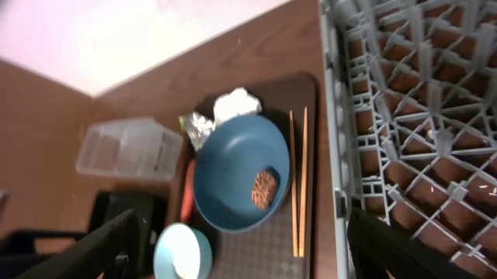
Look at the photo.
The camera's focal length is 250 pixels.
Prompt: Tell me the x, y, z offset in inches from the gripper's fingertips to the brown food scrap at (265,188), along camera axes x right, y down, z forward.
Response: 1.2, 1.9, 12.6

